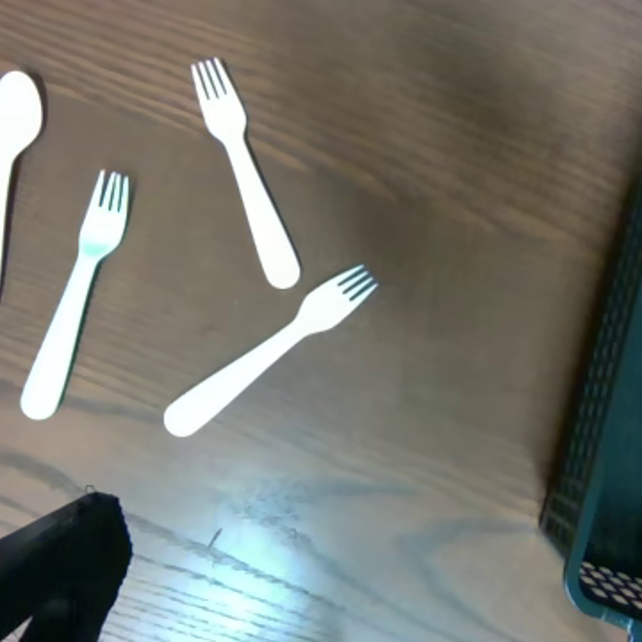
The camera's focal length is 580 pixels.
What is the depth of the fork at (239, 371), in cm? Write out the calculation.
Physical span ≈ 16.2 cm
Edge pixels: (166, 427), (369, 273)
Span in pixels = √((369 - 166)² + (427 - 273)²) = 255 px
Distance = focal length × physical span / span in pixels = 580 × 16.2 / 255 = 36.8 cm
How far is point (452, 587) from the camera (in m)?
0.368
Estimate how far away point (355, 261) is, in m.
0.386
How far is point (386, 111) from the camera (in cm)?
40.0
